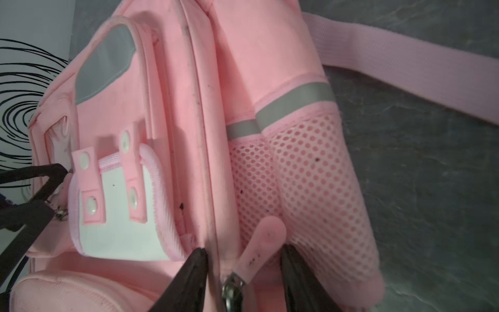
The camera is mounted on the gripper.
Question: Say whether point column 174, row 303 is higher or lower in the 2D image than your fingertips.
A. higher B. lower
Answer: B

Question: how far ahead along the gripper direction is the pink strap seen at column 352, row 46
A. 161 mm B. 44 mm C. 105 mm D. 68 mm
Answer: D

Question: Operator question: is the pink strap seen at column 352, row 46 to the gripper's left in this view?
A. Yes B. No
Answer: B

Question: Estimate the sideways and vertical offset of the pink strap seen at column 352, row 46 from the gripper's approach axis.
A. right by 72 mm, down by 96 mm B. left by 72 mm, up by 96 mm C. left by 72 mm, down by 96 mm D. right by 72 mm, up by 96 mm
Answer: D

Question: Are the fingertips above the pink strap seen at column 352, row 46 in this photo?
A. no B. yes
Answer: A

